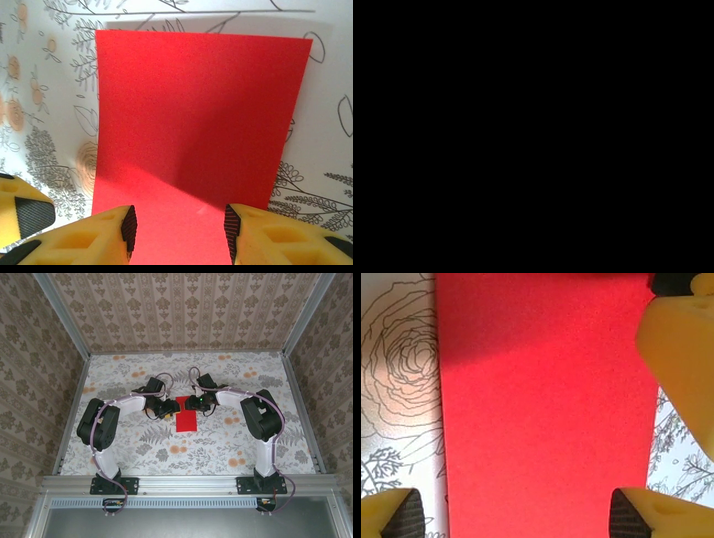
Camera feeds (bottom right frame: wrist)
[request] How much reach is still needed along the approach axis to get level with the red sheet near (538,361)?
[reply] 4.6 centimetres
